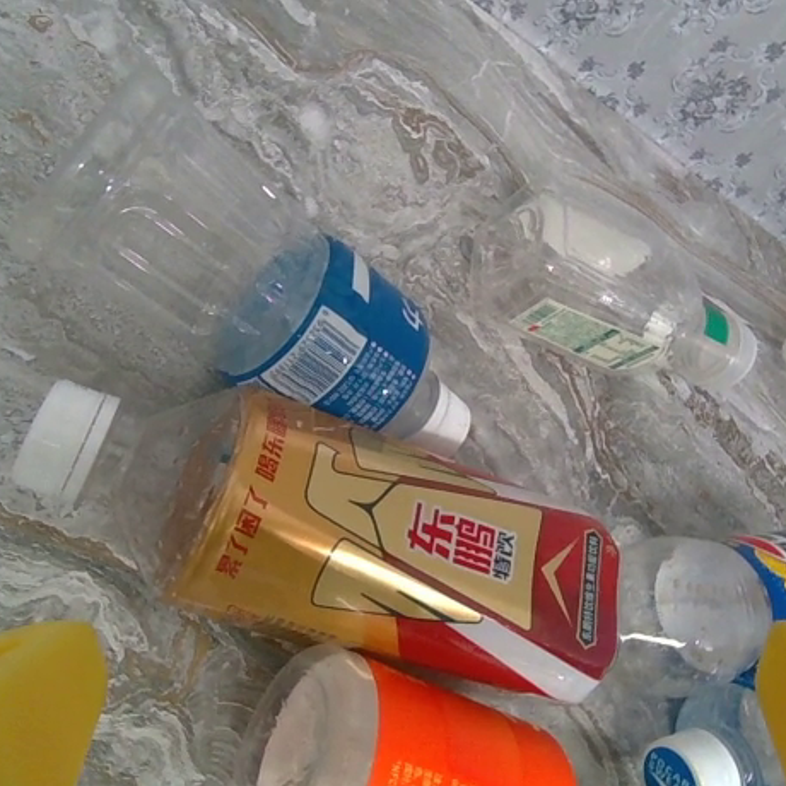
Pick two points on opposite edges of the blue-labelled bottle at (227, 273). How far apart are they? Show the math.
Real size ≈ 17.7 cm
Edge pixels: (72, 149), (451, 453)
Apparent size = √((451 − 72)² + (453 − 149)²) = 486 px
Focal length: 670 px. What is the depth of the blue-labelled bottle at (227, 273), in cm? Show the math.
Distance from the camera = focal length × real size ÷ apparent size = 670 × 17.7 ÷ 486 = 24.4 cm
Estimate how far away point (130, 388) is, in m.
0.224
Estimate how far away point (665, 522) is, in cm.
34.5
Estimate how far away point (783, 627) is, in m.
0.088
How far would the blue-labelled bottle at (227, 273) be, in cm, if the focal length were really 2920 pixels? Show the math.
Distance from the camera = focal length × real size ÷ apparent size = 2920 × 17.7 ÷ 486 = 106.3 cm
